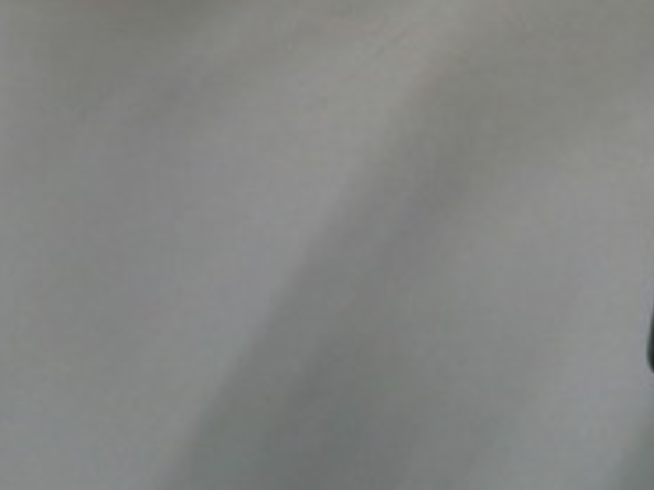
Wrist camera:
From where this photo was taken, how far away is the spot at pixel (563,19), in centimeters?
The spot at pixel (563,19) sits about 18.4 cm away.

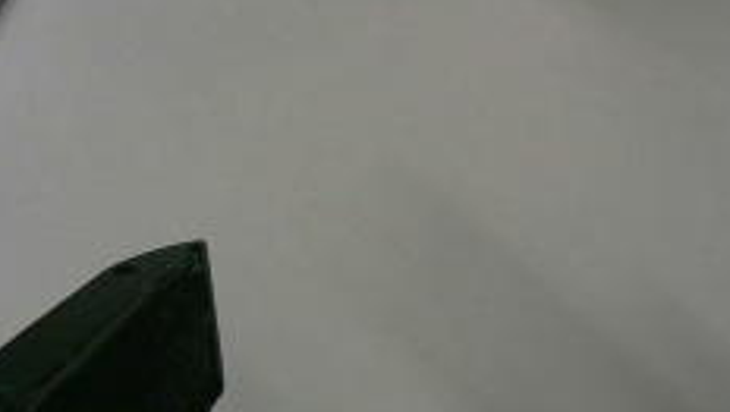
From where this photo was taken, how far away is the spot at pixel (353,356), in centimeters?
The spot at pixel (353,356) sits about 14.3 cm away.

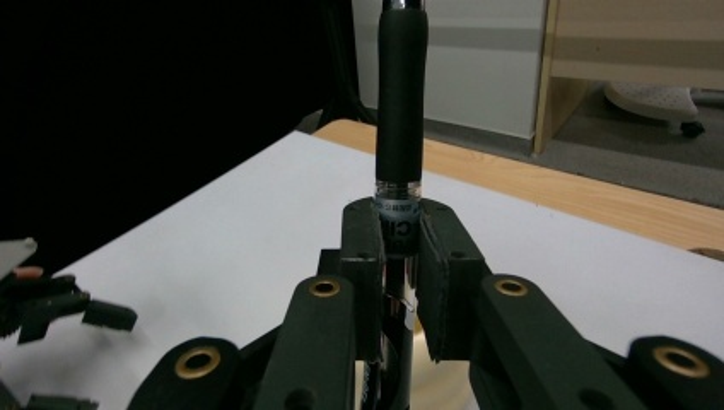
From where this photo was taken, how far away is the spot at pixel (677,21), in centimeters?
The spot at pixel (677,21) sits about 104.7 cm away.

